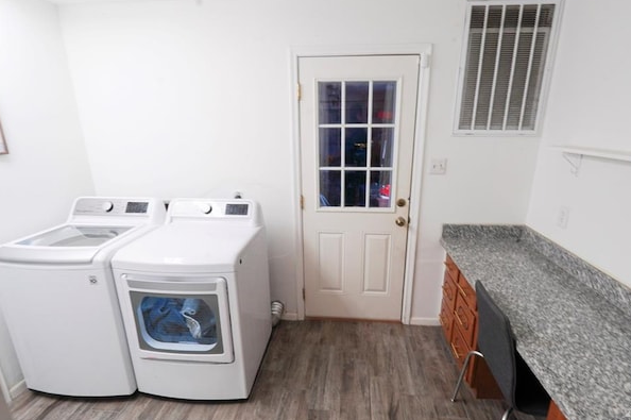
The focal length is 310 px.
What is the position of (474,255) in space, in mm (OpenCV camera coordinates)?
(1018, 293, 1943)

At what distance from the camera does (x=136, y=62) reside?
220cm

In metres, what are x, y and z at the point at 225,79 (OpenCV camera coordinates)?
(-0.62, -0.91, 2.17)

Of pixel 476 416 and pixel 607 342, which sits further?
pixel 476 416

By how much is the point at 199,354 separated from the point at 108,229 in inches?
42.1

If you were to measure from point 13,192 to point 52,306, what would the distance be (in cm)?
78

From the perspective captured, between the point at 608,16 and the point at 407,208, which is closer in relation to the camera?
the point at 608,16

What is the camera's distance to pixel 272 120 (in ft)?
7.23

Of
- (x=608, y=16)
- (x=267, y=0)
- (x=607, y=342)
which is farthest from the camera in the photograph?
(x=267, y=0)

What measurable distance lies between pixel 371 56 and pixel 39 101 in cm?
219

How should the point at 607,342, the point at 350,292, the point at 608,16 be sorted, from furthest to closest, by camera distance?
the point at 350,292 → the point at 608,16 → the point at 607,342

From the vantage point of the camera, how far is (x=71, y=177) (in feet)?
7.51

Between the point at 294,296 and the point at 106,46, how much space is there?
2286mm

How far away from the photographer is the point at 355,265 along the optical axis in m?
2.42

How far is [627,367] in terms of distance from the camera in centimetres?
105

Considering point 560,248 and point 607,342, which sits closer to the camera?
point 607,342

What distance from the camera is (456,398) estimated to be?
5.93ft

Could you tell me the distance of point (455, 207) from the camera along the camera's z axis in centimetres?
222

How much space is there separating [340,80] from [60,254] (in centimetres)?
191

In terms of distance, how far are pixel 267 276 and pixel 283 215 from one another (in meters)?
0.48

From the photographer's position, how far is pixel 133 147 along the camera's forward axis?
2376 mm

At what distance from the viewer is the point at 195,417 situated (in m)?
1.75

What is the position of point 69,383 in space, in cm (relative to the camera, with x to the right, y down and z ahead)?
(-144, 101, 184)
